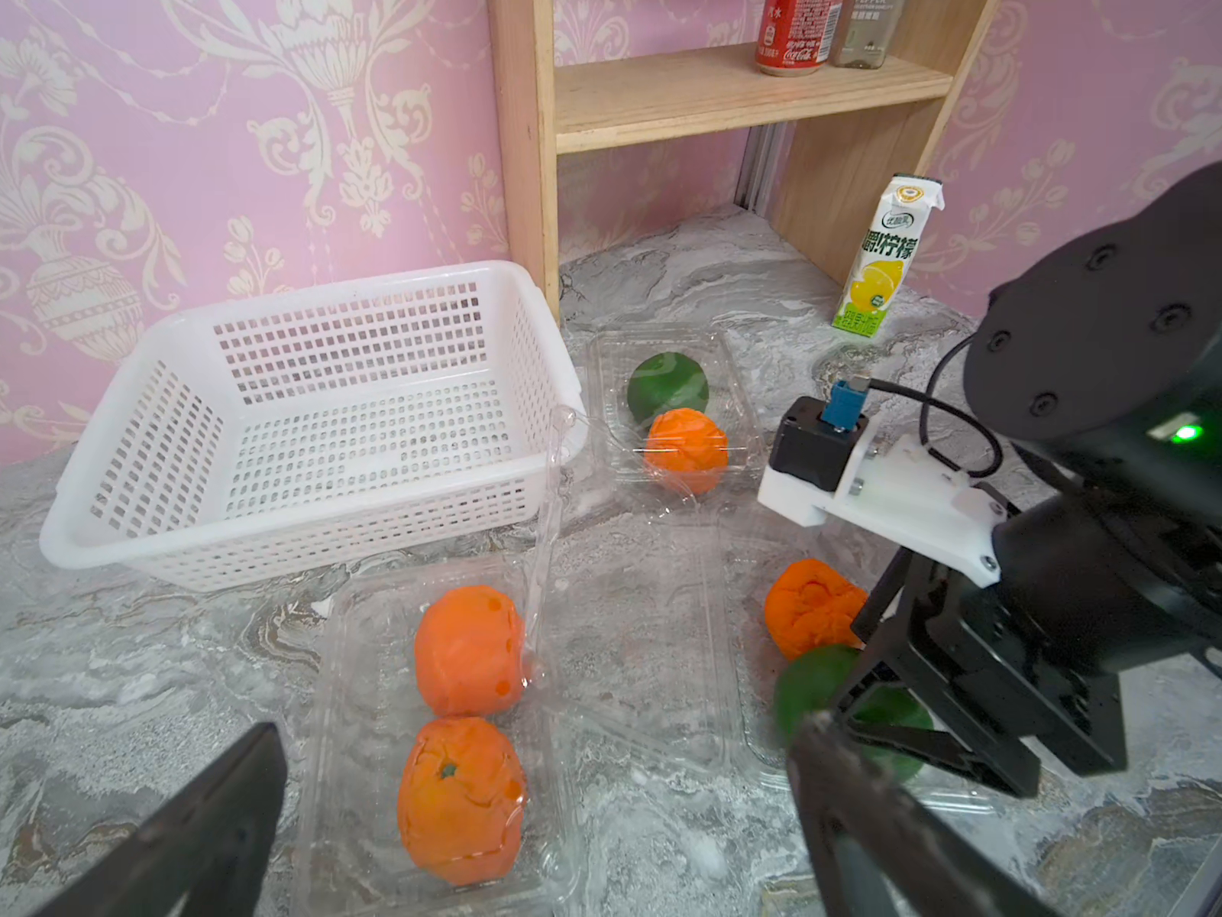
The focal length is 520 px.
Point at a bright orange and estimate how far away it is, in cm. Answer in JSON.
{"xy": [464, 788], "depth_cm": 25.0}
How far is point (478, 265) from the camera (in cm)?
50.4
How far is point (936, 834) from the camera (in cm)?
6.6
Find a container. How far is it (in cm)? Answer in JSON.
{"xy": [322, 425], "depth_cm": 51.5}
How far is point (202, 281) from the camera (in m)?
0.525
